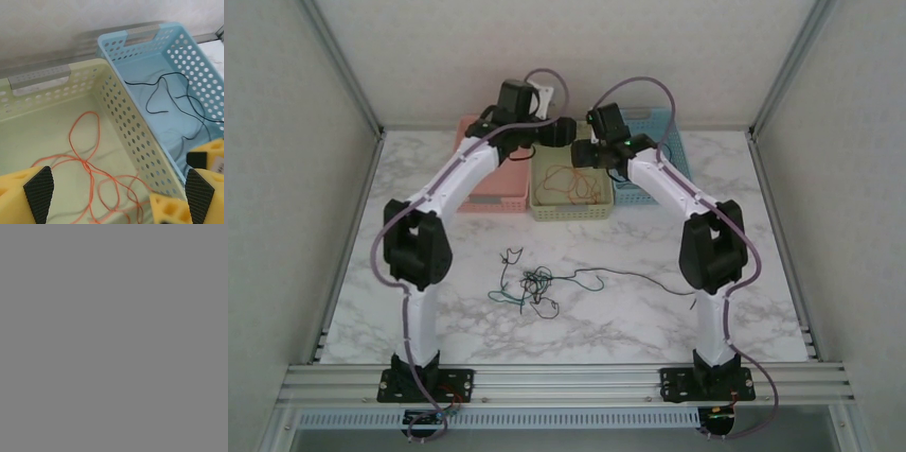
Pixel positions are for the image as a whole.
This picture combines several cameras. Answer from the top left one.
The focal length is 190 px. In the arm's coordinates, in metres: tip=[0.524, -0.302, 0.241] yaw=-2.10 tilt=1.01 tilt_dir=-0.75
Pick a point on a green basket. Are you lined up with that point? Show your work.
Green basket: pixel (40, 79)
Where the gripper would land if it went straight down: (71, 201)
Error right in the image ≈ -0.067 m
Error up in the image ≈ 0.143 m
Image right, in the arm's axes = (cos(yaw), sin(yaw)) = (cos(-2.10), sin(-2.10)) = (-0.505, -0.863)
Image up, in the arm's axes = (-sin(yaw), cos(yaw)) = (0.863, -0.505)
Move = error right × image right + error up × image up = -0.067 × (-0.505, -0.863) + 0.143 × (0.863, -0.505) = (0.157, -0.014) m
Target = tip + move = (0.524, -0.302) + (0.157, -0.014) = (0.681, -0.316) m
Length of the move = √(0.157² + (-0.014)²) = 0.158 m
Lined up (within 0.02 m)? 0.158 ≥ 0.02, so no
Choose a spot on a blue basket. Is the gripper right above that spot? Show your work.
Blue basket: pixel (158, 40)
Where the gripper would land if it went straight down: (71, 201)
Error right in the image ≈ 0.135 m
Error up in the image ≈ 0.313 m
Image right, in the arm's axes = (cos(yaw), sin(yaw)) = (cos(-2.10), sin(-2.10)) = (-0.505, -0.863)
Image up, in the arm's axes = (-sin(yaw), cos(yaw)) = (0.863, -0.505)
Move = error right × image right + error up × image up = 0.135 × (-0.505, -0.863) + 0.313 × (0.863, -0.505) = (0.202, -0.275) m
Target = tip + move = (0.524, -0.302) + (0.202, -0.275) = (0.726, -0.577) m
Length of the move = √(0.202² + (-0.275)²) = 0.341 m
Lined up (within 0.02 m)? 0.341 ≥ 0.02, so no
